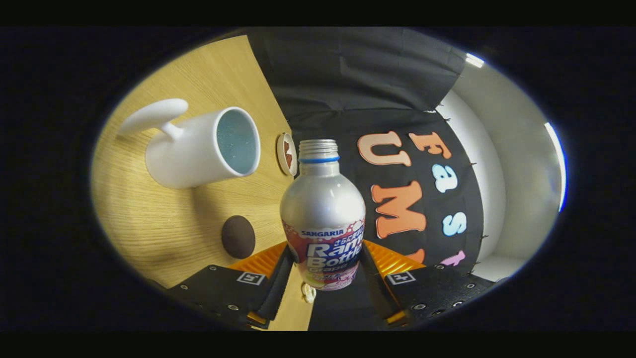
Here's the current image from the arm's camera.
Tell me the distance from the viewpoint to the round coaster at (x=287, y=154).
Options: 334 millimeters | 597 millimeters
597 millimeters
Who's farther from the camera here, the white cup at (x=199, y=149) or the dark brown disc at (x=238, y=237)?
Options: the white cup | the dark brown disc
the dark brown disc
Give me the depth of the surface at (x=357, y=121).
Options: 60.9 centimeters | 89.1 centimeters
89.1 centimeters
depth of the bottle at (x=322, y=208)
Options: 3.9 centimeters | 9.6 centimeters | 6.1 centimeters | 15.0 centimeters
9.6 centimeters
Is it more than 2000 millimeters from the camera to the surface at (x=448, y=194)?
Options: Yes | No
No
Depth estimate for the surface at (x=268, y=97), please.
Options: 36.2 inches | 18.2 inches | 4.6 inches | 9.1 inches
18.2 inches
